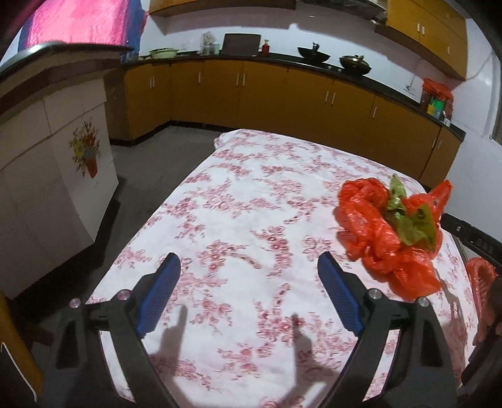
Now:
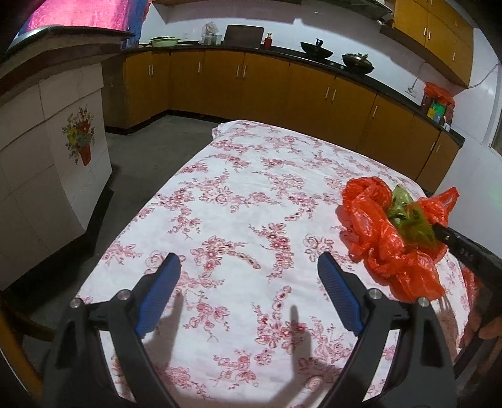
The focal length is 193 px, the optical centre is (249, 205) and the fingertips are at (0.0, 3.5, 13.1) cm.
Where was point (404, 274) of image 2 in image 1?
[401, 270]
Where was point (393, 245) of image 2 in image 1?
[388, 243]
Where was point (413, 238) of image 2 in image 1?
[409, 234]
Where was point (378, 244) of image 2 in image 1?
[373, 243]
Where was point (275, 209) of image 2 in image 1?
[275, 213]
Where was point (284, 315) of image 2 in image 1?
[284, 311]
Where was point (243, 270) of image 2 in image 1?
[245, 270]
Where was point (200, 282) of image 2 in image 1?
[205, 281]
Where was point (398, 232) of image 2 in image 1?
[394, 229]
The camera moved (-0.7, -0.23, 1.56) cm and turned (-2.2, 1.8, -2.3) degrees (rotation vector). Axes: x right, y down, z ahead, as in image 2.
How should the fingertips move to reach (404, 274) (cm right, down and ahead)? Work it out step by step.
In image 1: (401, 270)
Lens distortion: too large to triangulate
Depth by eye ≈ 14.7 cm
Right of the camera ≈ 16.5 cm
Down from the camera ≈ 7.4 cm
From the fingertips = (right, down, depth) − fingertips = (16.5, 7.4, 14.7) − (0.0, 3.5, 13.1) = (16.5, 3.9, 1.6) cm
Between the fingers? no
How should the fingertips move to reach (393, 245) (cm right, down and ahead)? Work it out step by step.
In image 1: (388, 243)
Lens distortion: too large to triangulate
Depth by eye ≈ 15.8 cm
Right of the camera ≈ 15.1 cm
Down from the camera ≈ 4.3 cm
From the fingertips = (right, down, depth) − fingertips = (15.1, 4.3, 15.8) − (0.0, 3.5, 13.1) = (15.1, 0.8, 2.7) cm
Between the fingers? no
